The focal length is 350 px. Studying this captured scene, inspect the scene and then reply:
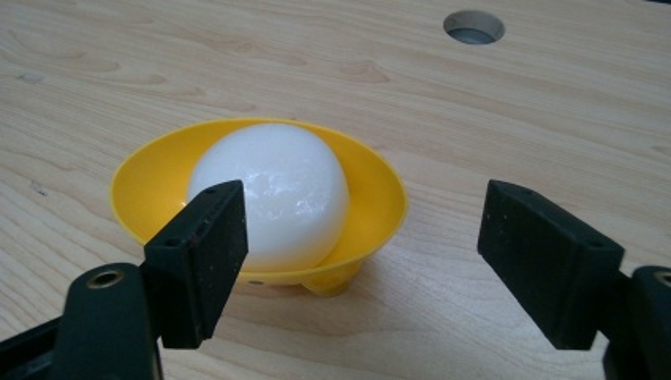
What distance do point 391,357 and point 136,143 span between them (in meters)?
0.211

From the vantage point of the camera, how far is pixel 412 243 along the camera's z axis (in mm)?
185

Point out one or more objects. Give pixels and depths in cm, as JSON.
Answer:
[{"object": "ball", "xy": [272, 193], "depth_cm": 13.1}, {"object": "bowl", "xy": [372, 197], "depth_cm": 15.4}]

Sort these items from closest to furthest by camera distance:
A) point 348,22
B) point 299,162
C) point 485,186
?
point 299,162, point 485,186, point 348,22

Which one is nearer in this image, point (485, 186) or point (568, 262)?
point (568, 262)

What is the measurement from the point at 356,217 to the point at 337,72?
0.495 feet

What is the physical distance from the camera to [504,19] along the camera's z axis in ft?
0.955

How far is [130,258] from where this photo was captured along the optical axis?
18.9cm

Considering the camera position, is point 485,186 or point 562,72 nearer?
point 485,186

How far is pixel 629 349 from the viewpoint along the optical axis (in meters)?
0.062

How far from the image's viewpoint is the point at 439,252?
18.2 cm

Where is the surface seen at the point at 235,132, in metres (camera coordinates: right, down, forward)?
(-0.044, -0.025, 0.152)

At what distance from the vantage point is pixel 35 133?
24.6 cm

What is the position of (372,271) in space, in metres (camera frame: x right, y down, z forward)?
(0.020, 0.042, 0.178)

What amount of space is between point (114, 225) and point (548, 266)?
0.217 m

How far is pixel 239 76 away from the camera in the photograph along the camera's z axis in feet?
0.879

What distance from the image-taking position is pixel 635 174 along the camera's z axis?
202 millimetres

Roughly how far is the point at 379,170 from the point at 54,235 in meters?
0.193
